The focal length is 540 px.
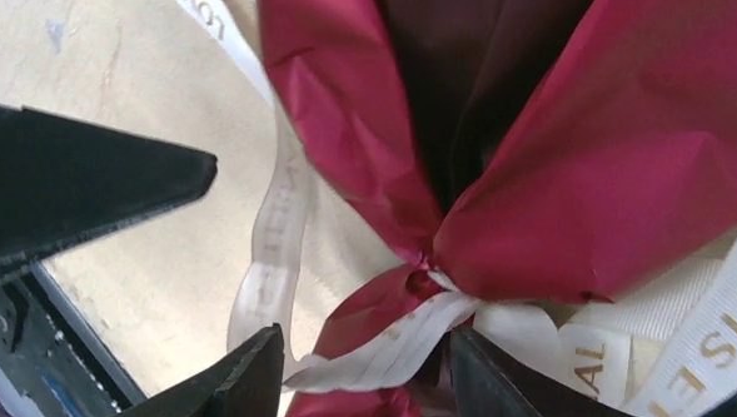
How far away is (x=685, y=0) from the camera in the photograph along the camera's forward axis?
3.33 inches

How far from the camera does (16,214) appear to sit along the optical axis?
12.9 cm

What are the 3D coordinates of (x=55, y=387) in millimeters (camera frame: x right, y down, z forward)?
(-251, 144, 435)

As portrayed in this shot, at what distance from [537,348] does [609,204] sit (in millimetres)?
56

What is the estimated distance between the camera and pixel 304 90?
13.7cm

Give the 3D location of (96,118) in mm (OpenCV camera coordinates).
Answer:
(-150, -50, 301)

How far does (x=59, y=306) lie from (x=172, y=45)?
0.260 meters

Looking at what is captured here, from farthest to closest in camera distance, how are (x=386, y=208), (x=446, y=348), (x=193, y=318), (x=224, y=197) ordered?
(x=193, y=318) > (x=224, y=197) > (x=446, y=348) > (x=386, y=208)

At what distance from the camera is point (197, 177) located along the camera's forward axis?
14.2 centimetres

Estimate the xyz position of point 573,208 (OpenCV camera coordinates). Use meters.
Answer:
(0.046, 0.000, 0.120)

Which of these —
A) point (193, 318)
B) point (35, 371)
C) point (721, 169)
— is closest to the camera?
point (721, 169)

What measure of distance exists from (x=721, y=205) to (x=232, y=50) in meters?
0.187

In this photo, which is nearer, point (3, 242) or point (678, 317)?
point (3, 242)

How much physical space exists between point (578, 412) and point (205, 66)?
0.211 m

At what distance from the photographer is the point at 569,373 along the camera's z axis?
0.594 ft

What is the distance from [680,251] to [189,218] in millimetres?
226

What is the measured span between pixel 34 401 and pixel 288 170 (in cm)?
39.9

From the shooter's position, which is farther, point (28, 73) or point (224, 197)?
point (28, 73)

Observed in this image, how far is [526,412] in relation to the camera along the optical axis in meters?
0.081

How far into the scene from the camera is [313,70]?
13.3 centimetres

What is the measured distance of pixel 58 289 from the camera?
39.8 cm

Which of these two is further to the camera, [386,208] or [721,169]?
[386,208]

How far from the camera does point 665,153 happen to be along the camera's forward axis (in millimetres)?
108
